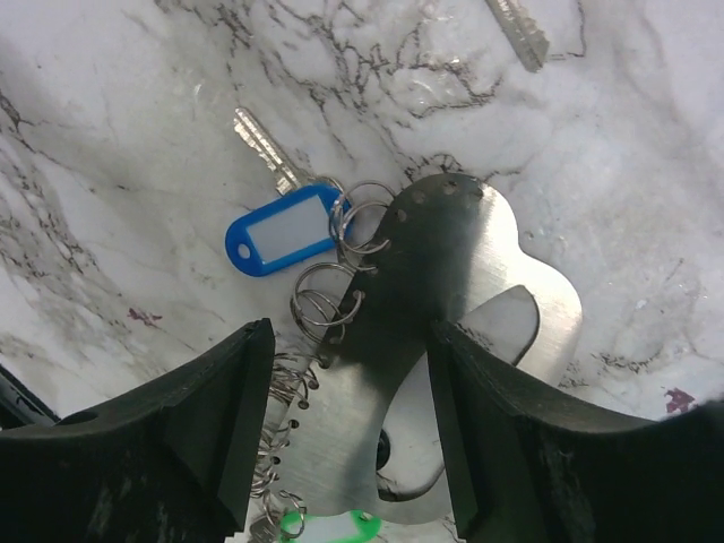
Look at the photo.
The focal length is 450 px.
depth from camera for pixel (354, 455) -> 17.5 cm.
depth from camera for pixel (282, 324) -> 16.7 cm.
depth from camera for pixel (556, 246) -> 14.1 cm.
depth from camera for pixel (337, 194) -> 14.8 cm.
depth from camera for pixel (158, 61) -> 14.4 cm.
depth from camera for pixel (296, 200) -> 15.1 cm.
